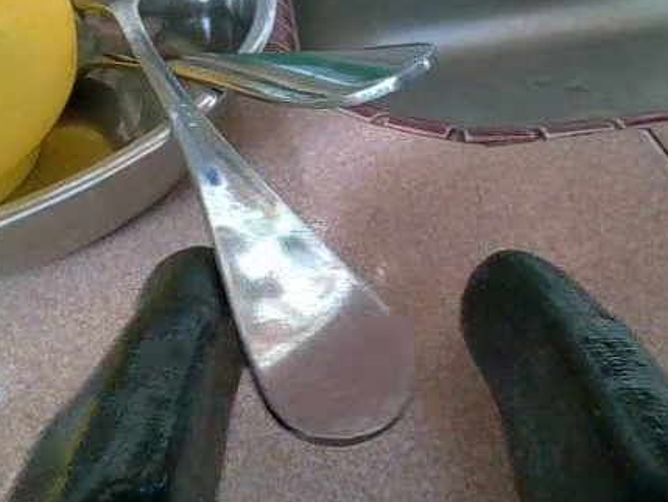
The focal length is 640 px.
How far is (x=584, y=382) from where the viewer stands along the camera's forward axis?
7.0 cm

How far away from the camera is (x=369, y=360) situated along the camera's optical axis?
10.2cm

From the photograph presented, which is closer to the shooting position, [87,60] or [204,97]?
[204,97]

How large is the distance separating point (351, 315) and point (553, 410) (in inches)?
1.39

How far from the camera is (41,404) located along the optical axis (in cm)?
11.9

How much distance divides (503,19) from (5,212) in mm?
434

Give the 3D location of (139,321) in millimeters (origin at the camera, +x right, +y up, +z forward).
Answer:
(-26, -9, 82)

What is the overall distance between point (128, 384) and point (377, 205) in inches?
3.55

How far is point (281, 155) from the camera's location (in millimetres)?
164

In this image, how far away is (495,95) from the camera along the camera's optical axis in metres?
0.443

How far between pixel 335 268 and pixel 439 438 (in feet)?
0.111

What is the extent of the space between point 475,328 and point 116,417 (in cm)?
6.2

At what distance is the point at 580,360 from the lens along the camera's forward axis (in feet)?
0.238

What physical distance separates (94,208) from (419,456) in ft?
0.257

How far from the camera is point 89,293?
13.7 centimetres

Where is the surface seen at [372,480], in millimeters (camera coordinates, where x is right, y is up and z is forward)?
(6, -37, 103)

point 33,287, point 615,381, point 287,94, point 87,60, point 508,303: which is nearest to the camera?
point 615,381

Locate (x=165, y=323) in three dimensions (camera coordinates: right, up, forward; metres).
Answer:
(-0.022, -0.009, 0.080)

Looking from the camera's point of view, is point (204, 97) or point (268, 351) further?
point (204, 97)

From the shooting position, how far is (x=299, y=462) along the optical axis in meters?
0.105

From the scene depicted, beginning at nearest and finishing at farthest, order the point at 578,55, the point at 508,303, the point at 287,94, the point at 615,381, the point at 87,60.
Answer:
the point at 615,381 → the point at 508,303 → the point at 287,94 → the point at 87,60 → the point at 578,55

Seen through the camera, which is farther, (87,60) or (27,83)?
(87,60)

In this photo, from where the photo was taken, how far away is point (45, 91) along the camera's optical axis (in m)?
0.140
